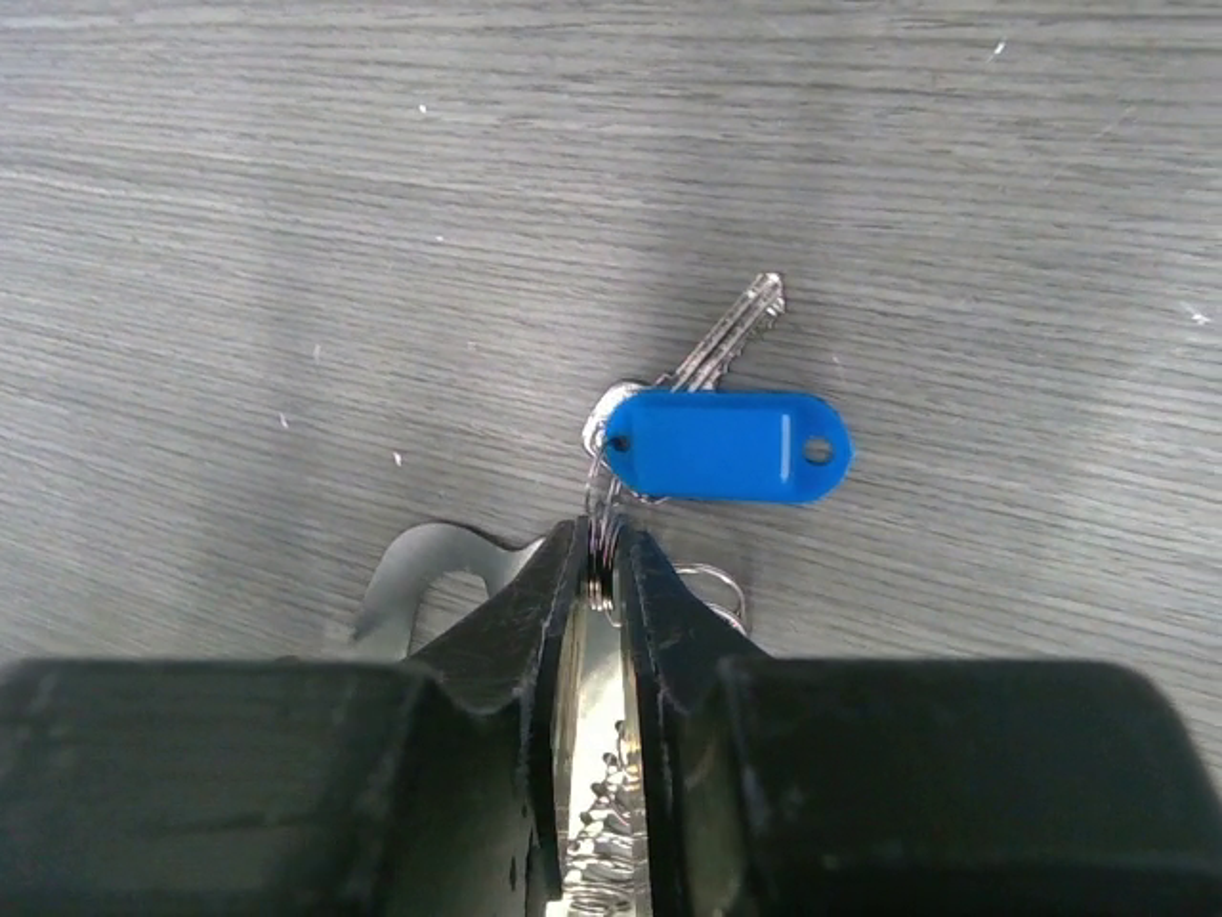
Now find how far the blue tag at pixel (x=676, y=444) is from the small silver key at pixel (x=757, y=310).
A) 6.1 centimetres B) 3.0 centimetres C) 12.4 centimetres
B
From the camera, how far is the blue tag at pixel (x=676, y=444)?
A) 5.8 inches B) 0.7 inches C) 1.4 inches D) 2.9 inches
A
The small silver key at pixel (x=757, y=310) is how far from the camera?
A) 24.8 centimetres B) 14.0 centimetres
B
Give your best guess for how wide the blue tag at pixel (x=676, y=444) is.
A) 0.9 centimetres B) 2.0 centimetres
B
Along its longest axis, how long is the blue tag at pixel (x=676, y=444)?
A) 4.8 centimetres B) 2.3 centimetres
A
